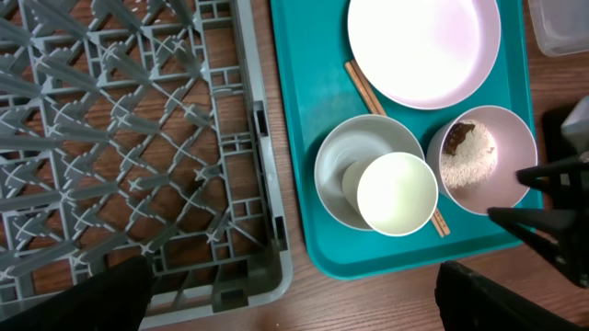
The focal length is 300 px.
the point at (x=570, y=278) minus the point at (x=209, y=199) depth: -0.099m
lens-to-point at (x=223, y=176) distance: 0.321m
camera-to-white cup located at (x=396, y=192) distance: 0.271m
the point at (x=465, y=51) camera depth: 0.359m
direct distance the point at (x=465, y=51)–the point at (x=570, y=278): 0.260m
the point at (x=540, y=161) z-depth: 0.387m
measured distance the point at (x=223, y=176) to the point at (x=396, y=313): 0.270m
